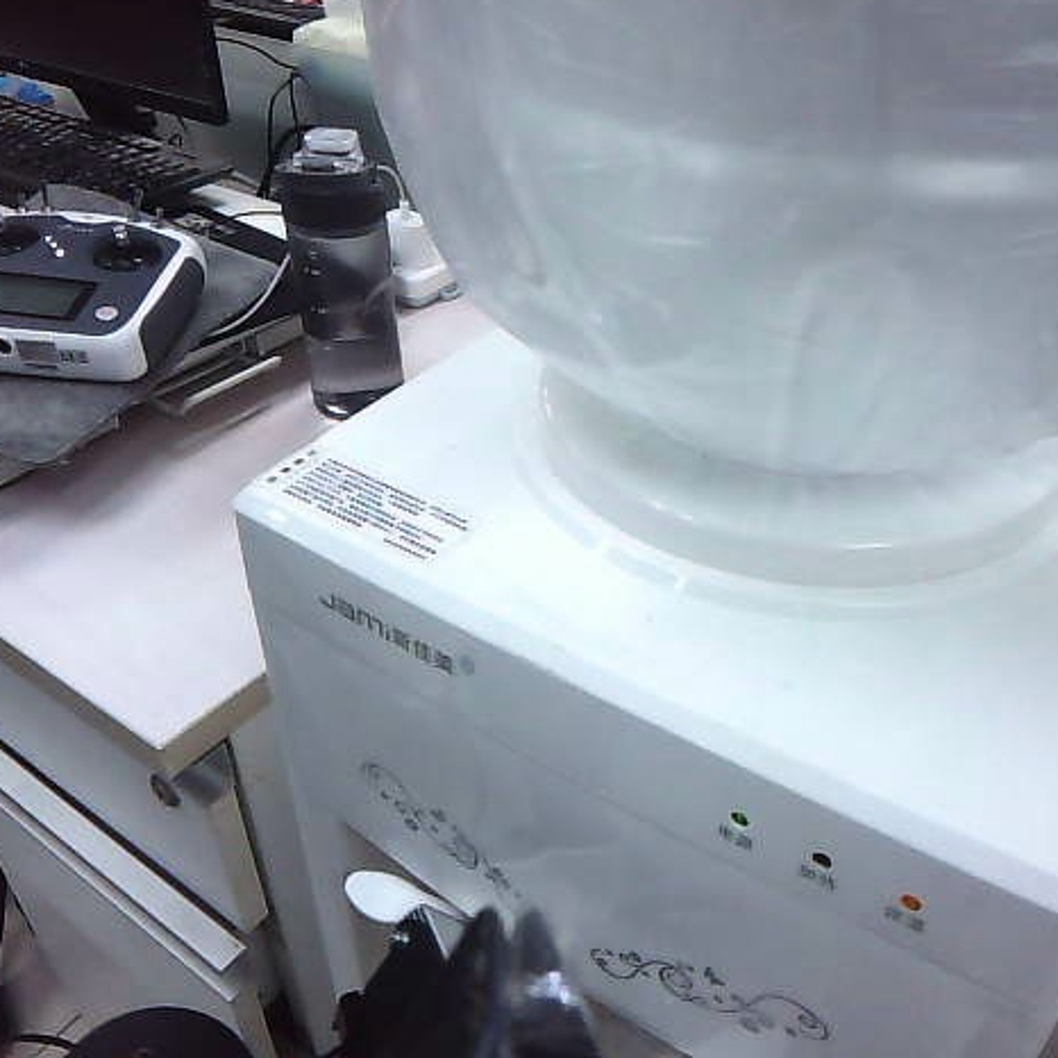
object width the black lid (cm):
4.2
estimated depth of the black keyboard (cm):
104.2
longest extent of the black lid (cm):
7.5
the small screen depth (from camera) (cm):
69.6
est. distance the black lid at (x=332, y=198) to the dark monitor at (x=53, y=23) (cm):
47.2
the dark monitor distance from lens (cm):
95.0
